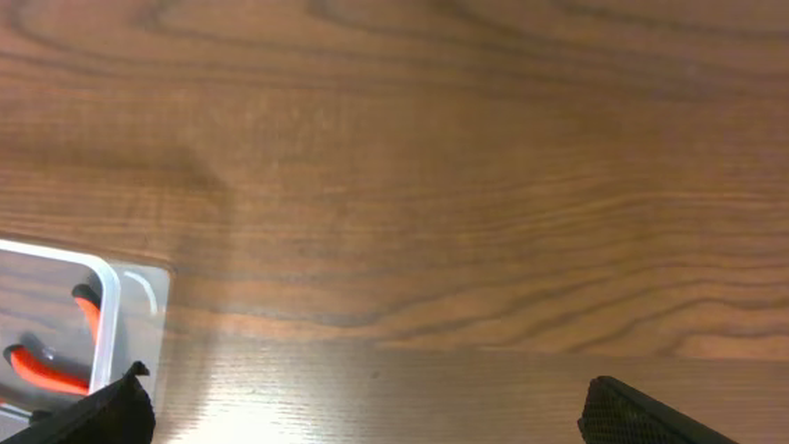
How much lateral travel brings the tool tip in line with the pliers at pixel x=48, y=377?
23.7 centimetres to the left
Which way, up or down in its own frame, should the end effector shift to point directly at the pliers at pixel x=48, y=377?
down
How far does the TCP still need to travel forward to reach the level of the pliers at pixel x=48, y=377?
19.0 centimetres
